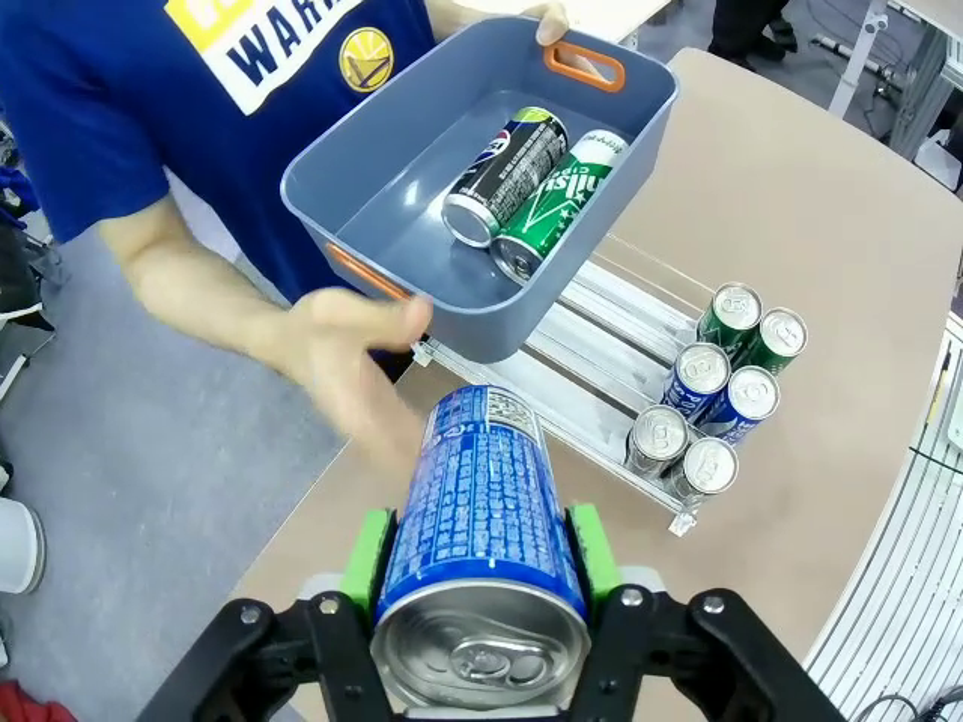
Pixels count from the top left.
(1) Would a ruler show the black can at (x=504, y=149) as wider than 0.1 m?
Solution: No.
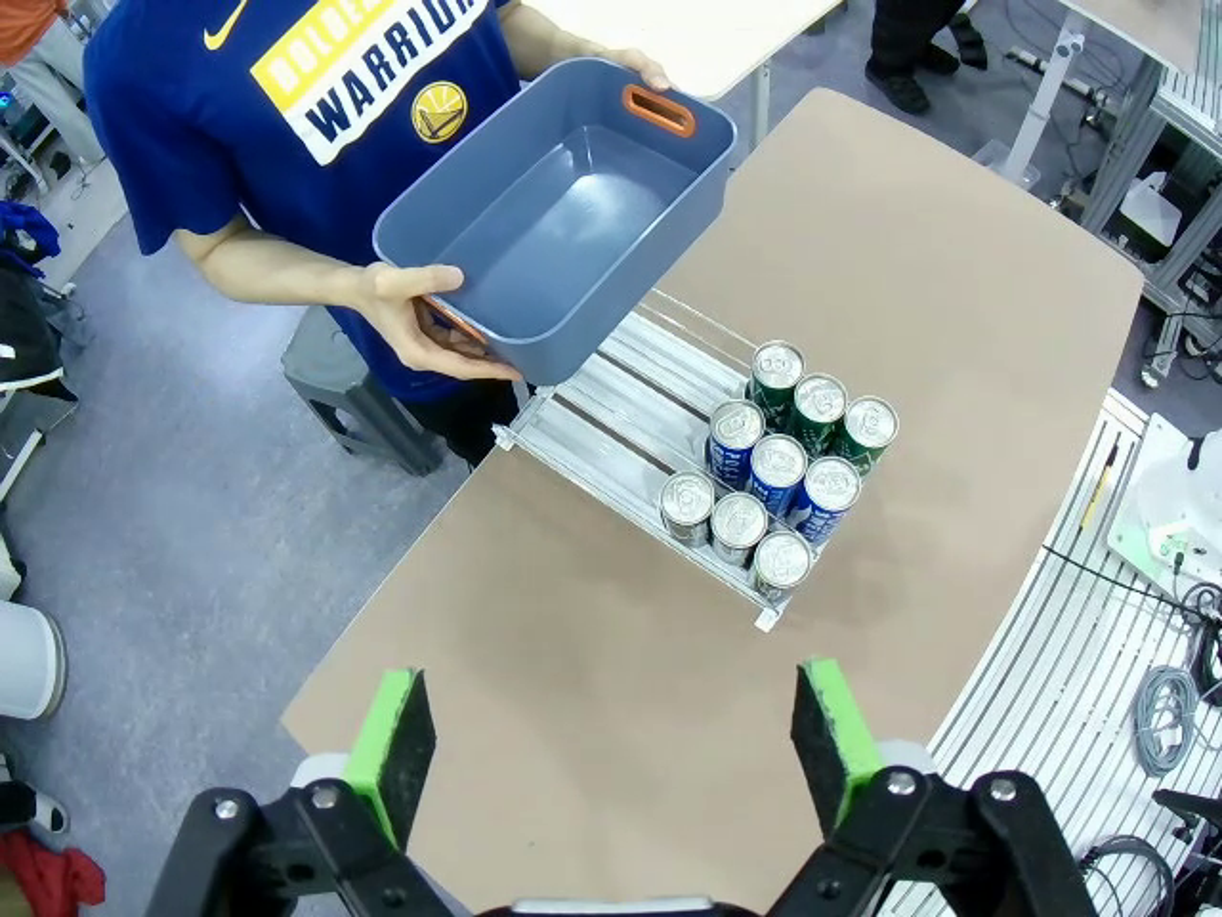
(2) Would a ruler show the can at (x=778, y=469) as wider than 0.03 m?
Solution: Yes.
